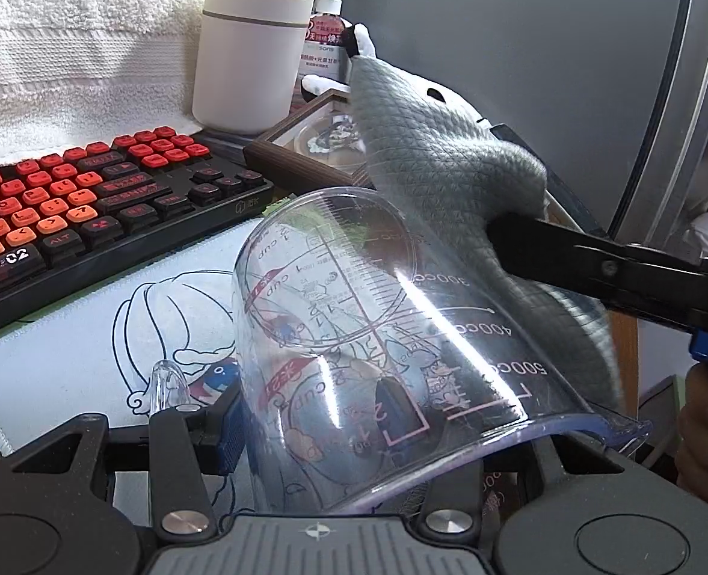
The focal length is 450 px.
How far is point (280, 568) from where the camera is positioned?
51 millimetres

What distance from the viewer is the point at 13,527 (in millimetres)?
47

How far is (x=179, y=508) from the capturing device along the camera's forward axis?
0.203 feet

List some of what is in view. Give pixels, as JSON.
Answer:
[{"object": "printed mat", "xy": [91, 349]}, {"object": "white towel", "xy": [18, 17]}, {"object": "grey cloth", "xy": [439, 162]}, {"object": "closed white jar", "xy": [248, 54]}, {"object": "clear measuring cup", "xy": [380, 324]}, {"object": "red keyboard", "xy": [18, 222]}]

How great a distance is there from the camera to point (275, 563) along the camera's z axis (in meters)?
0.05
